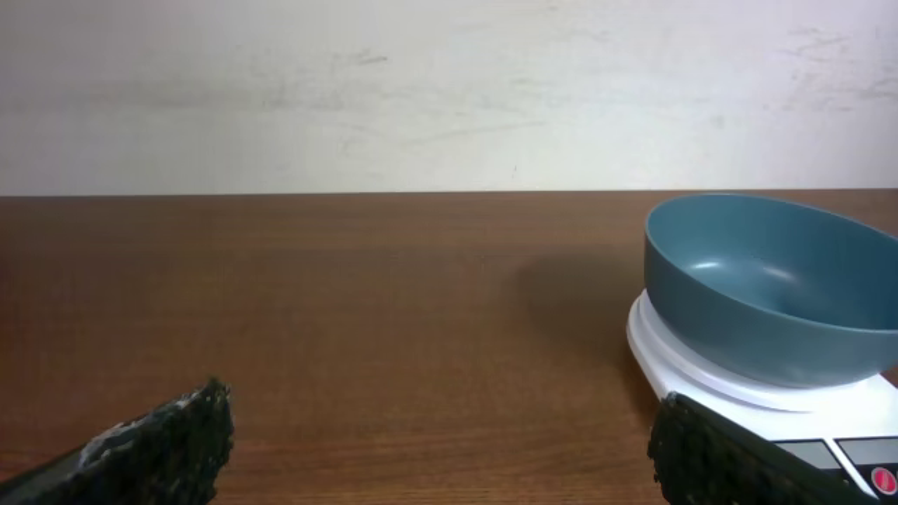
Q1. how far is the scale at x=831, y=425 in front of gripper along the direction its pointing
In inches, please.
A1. approx. 5 inches

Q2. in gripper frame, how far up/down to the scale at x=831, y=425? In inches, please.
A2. down: 5 inches

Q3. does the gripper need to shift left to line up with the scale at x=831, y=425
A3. no

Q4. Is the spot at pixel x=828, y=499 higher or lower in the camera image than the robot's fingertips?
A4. lower

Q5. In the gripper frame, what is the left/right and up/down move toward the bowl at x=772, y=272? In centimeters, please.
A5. right: 25 centimeters, then down: 10 centimeters

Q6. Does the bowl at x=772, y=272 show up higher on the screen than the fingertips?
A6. yes

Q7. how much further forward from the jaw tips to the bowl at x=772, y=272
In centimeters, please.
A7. approx. 24 centimeters

